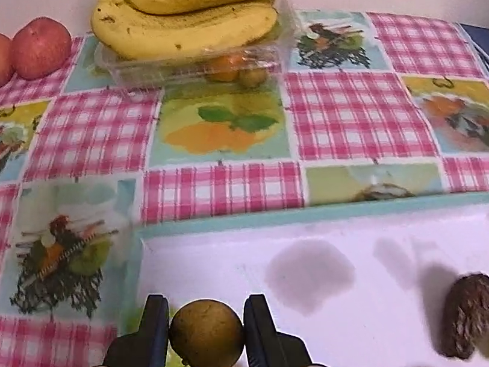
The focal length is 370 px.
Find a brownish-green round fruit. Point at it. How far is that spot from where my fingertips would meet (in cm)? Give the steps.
Where the fingertips would meet: pixel (205, 313), depth ≈ 12.9 cm
Brownish-green round fruit: pixel (205, 328), depth ≈ 10.7 cm
Ahead = object depth - fingertip depth = 10.7 - 12.9 = -2.2 cm
Right of the fingertips ≈ 0.0 cm
Down from the fingertips ≈ -0.1 cm
Straight-line distance = √(ahead² + right² + down²) = √((-2.2)² + 0.0² + (-0.1)²) = 2.2 cm
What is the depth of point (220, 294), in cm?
23.5
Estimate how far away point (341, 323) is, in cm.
21.2
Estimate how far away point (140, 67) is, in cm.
29.8
